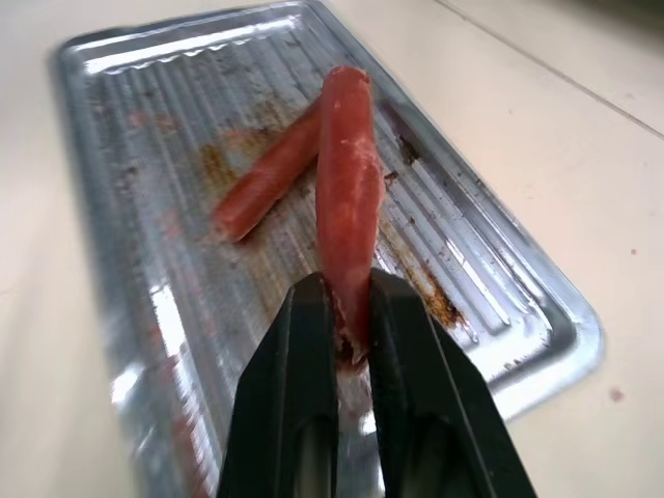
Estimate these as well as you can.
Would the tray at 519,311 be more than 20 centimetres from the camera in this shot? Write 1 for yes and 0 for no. 0
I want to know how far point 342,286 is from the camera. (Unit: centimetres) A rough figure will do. 9 centimetres from the camera.
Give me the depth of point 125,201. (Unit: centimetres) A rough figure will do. The depth is 15 centimetres.
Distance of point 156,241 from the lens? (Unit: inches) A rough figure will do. The camera is 6 inches from point 156,241.
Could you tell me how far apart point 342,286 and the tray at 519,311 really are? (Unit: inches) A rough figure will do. It's about 3 inches.
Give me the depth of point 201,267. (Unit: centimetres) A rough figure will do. 14 centimetres or so.
